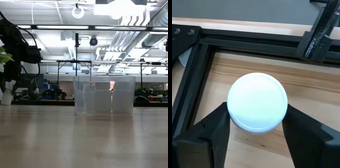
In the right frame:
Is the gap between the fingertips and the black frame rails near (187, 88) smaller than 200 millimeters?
Yes
